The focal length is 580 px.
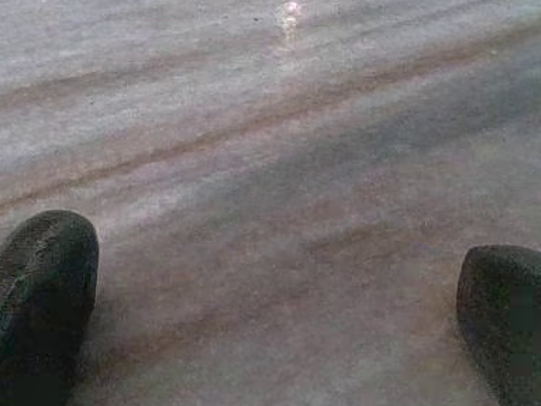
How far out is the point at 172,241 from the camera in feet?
0.365

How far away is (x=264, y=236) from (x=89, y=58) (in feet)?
0.246

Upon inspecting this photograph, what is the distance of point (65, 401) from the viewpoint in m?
0.086

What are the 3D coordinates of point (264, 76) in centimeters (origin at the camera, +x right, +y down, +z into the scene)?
(-0.2, -3.3, 15.0)

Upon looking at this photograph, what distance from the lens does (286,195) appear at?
0.122 meters

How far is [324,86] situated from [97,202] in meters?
0.066

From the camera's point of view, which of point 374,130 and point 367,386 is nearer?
point 367,386

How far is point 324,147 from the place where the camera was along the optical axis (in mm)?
133

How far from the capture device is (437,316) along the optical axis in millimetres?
104

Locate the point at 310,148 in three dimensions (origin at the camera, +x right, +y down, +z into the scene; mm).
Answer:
(9, -13, 132)

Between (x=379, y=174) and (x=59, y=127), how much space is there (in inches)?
2.93

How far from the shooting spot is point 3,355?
62 millimetres

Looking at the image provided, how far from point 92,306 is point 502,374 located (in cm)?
6.8

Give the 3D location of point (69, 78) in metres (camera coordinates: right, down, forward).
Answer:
(-0.052, -0.032, 0.144)

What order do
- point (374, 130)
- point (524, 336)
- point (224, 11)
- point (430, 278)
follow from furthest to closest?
1. point (224, 11)
2. point (374, 130)
3. point (430, 278)
4. point (524, 336)

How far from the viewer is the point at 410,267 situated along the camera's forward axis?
0.111 m

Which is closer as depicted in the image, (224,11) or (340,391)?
(340,391)

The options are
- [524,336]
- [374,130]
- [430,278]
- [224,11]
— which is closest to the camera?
[524,336]

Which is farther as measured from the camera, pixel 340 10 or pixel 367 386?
pixel 340 10

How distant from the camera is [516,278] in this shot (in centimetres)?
8.7

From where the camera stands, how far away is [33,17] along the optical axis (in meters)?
0.162

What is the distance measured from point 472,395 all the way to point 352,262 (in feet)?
0.103

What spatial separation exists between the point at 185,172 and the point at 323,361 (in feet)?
0.170
